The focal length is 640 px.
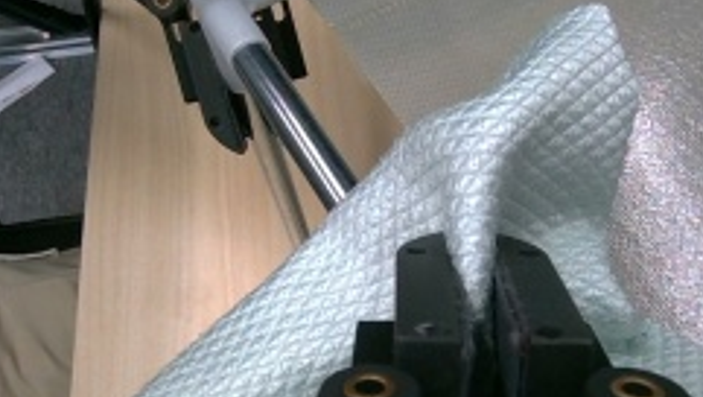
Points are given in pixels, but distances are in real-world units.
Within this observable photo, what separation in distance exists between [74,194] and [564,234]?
3.764 feet

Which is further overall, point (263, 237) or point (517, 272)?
point (263, 237)

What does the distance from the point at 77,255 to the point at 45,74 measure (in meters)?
0.952

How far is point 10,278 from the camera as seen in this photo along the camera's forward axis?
0.450 m

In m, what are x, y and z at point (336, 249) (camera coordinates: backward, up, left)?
(-0.123, -0.010, 0.003)

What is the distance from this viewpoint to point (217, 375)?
10.5 centimetres

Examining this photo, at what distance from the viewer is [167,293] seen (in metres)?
0.344

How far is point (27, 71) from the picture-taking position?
1295 millimetres

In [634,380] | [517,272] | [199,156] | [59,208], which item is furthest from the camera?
[59,208]

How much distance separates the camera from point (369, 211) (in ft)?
0.407

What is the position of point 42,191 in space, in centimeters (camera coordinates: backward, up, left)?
(-116.2, 1.1, 54.1)

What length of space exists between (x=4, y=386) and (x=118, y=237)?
0.138m

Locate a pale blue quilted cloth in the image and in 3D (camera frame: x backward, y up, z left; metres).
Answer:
(485, 182), at (-0.100, 0.002, -0.021)

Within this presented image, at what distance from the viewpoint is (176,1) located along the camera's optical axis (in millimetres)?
188

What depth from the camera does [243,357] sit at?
0.352ft

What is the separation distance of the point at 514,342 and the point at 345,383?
2.2 cm

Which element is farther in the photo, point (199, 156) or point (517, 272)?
point (199, 156)

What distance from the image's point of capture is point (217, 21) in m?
0.168
